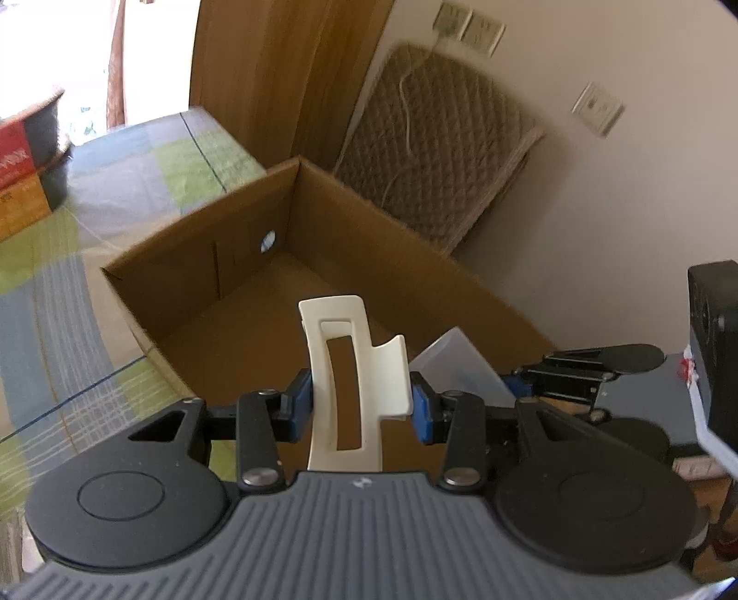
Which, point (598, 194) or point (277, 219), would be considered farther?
point (598, 194)

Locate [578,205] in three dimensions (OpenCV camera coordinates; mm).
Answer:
(459, -193, 609)

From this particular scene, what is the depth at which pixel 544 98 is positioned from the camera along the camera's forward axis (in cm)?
55.1

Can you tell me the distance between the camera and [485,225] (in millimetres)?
799

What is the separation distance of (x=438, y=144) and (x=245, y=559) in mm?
789

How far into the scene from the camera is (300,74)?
67.3 cm

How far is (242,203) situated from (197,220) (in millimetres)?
46

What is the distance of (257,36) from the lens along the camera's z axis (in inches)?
20.35

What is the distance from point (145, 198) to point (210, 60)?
32.9cm

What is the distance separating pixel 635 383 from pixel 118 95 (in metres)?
1.567

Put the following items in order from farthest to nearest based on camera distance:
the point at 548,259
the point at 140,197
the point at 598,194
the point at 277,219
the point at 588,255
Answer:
the point at 548,259 → the point at 588,255 → the point at 598,194 → the point at 140,197 → the point at 277,219

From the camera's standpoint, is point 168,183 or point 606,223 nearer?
point 168,183

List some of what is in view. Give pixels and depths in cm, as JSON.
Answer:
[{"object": "open brown cardboard box", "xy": [295, 259], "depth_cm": 40.5}, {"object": "cream plastic hair clip", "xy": [344, 383], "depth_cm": 33.1}]

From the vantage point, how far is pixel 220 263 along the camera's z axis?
0.307 meters

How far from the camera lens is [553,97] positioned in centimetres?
53.6

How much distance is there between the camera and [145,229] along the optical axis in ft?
1.196

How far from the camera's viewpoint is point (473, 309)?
0.968ft

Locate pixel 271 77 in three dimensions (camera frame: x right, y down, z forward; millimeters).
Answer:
(-199, -480, 629)
